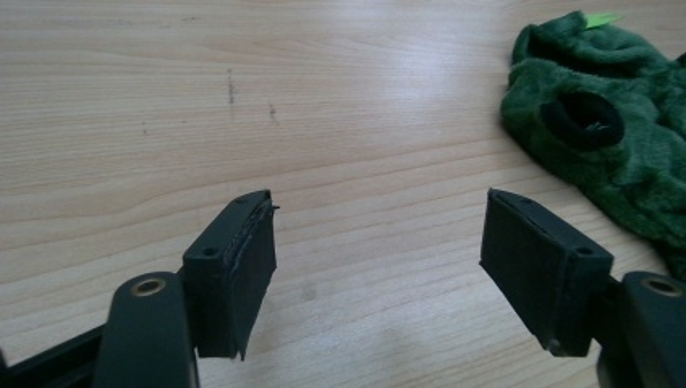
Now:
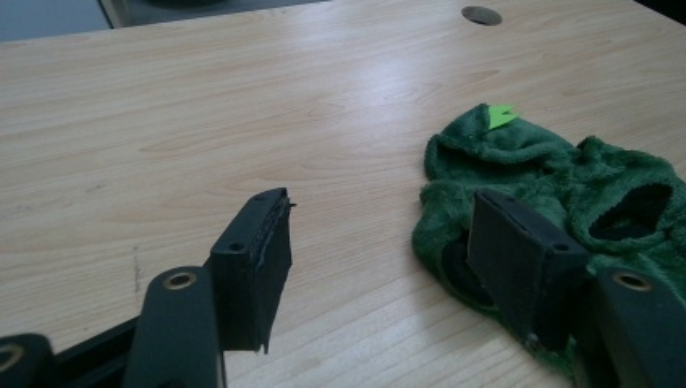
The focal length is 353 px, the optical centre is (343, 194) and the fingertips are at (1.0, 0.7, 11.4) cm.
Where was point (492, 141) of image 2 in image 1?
[588, 40]
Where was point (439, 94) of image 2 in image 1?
[528, 6]
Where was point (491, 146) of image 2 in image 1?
[585, 44]
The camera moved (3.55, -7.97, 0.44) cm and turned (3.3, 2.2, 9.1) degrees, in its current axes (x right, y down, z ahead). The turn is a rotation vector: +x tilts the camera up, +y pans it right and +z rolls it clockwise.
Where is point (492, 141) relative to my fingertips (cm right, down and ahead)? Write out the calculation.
Match in image 1: (588, 40)
Lens distortion: small
With the camera's turn undone = (588, 40) rotated by (-3.3, -2.2, -9.1) degrees = (538, 33)
Parallax in y = 33 - 141 = -108 px
Pixels from centre = 33 - 194 = -161 px
Depth = (focal length × move down - pixels from centre × move ahead) / parallax = (353 × (-7.97) - (-161) × 0.44) / (-108) = (-2813.41 - (-70.84)) / (-108) = -2742.57 / (-108) = 25.4 cm
Right of the camera = (x - centre x) × depth / focal length = (492 - 343) × 25.4 / 353 = 10.7 cm
Down from the camera = (y - centre y) × depth / focal length = (141 - 194) × 25.4 / 353 = -3.8 cm
From the fingertips = (right, down, depth) - fingertips = (10.7, -3.8, 25.4) - (1.0, 0.7, 11.4) = (9.7, -4.5, 14.0) cm
Would closing now pinch that exact spot? no
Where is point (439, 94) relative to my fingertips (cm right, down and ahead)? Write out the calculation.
Match in image 1: (528, 6)
Lens distortion: small
With the camera's turn undone = (528, 6) rotated by (-3.3, -2.2, -9.1) degrees = (477, 10)
Parallax in y = 10 - 94 = -84 px
Pixels from centre = 10 - 194 = -184 px
Depth = (focal length × move down - pixels from centre × move ahead) / parallax = (353 × (-7.97) - (-184) × 0.44) / (-84) = (-2813.41 - (-80.96)) / (-84) = -2732.45 / (-84) = 32.5 cm
Right of the camera = (x - centre x) × depth / focal length = (439 - 343) × 32.5 / 353 = 8.8 cm
Down from the camera = (y - centre y) × depth / focal length = (94 - 194) × 32.5 / 353 = -9.2 cm
From the fingertips = (right, down, depth) - fingertips = (8.8, -9.2, 32.5) - (1.0, 0.7, 11.4) = (7.8, -9.9, 21.1) cm
Would closing now pinch that exact spot? no
